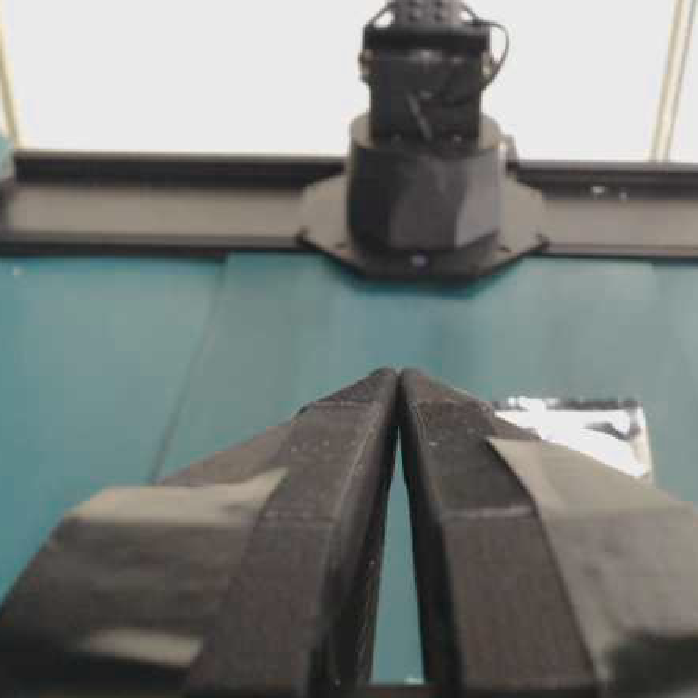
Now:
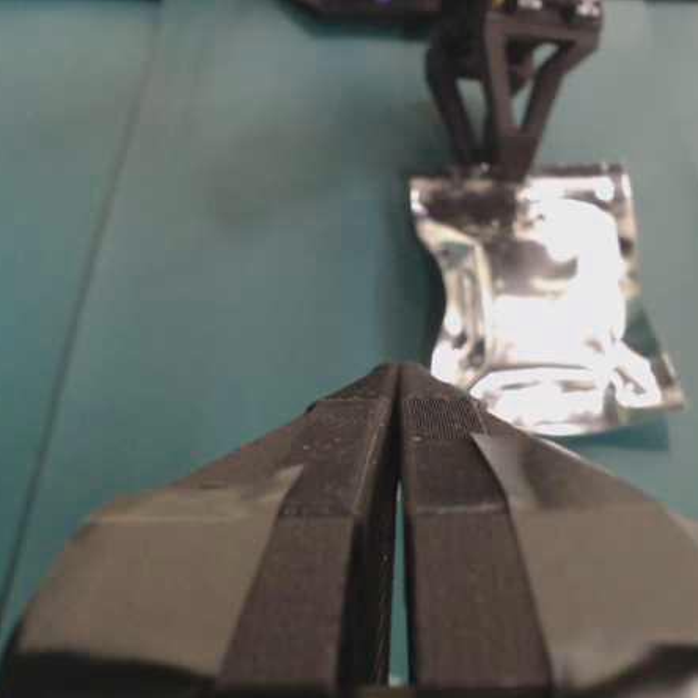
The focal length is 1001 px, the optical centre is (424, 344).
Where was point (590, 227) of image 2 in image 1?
[609, 450]
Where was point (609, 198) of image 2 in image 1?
[626, 430]
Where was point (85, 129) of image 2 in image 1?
[153, 365]
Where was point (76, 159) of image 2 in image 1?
[143, 389]
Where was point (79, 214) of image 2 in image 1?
[144, 436]
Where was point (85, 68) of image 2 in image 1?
[156, 314]
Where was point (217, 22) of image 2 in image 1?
[274, 279]
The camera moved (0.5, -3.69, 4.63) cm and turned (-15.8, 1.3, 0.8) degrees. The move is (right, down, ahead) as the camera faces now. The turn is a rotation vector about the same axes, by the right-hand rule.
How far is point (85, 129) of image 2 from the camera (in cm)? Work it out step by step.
Same point in image 1: (153, 365)
Lens distortion: small
With the camera's turn undone = (153, 365) rotated by (15.8, -1.3, -0.8) degrees = (117, 87)
Shift in y = 87 - 129 = -42 px
Pixels from centre = 87 - 344 = -257 px
Depth = (focal length · move down - pixels from centre · move ahead) / shift = (1001 · (-3.69) - (-257) · 4.63) / (-42) = (-3693.69 - (-1189.91)) / (-42) = -2503.78 / (-42) = 59.6 cm
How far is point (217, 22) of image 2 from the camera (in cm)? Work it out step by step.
Same point in image 1: (274, 279)
Lens distortion: small
With the camera's turn undone = (274, 279) rotated by (15.8, -1.3, -0.8) degrees = (238, -9)
Shift in y = -9 - 22 = -31 px
Pixels from centre = -9 - 344 = -353 px
Depth = (focal length · move down - pixels from centre · move ahead) / shift = (1001 · (-3.69) - (-353) · 4.63) / (-31) = (-3693.69 - (-1634.39)) / (-31) = -2059.3 / (-31) = 66.4 cm
